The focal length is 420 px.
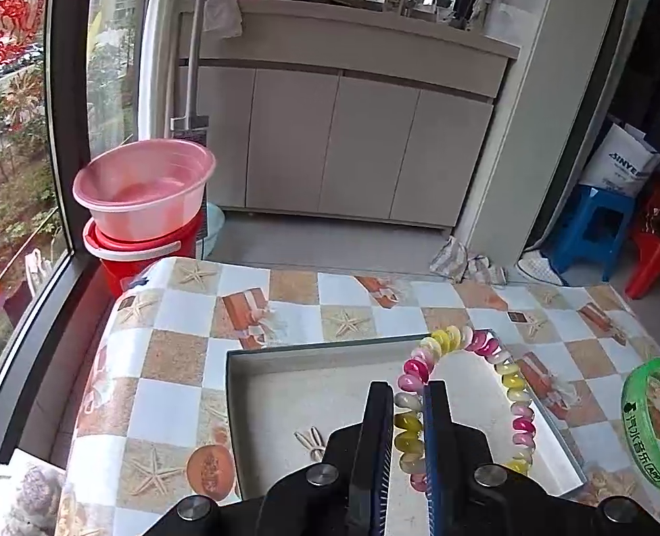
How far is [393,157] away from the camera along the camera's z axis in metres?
1.516

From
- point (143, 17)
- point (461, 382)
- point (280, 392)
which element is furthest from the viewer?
point (143, 17)

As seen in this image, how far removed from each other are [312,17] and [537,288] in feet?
3.648

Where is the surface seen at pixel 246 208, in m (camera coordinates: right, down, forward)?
(-0.337, -0.236, 1.637)

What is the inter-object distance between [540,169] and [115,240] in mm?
1431

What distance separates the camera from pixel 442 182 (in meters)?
1.587

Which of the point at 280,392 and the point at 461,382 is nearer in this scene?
the point at 280,392

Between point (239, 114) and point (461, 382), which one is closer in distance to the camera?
point (461, 382)

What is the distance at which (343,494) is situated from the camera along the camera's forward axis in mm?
77

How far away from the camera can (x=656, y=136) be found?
62.38 inches

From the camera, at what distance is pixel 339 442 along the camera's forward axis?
96 mm

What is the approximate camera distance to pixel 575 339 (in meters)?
0.492

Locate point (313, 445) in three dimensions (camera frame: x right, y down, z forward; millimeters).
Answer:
(-19, 154, 342)

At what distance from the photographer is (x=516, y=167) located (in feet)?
4.597

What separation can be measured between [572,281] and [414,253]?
735 millimetres

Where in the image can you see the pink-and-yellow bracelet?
(460, 399)

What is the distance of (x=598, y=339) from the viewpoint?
495 millimetres

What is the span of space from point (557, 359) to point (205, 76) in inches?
53.13
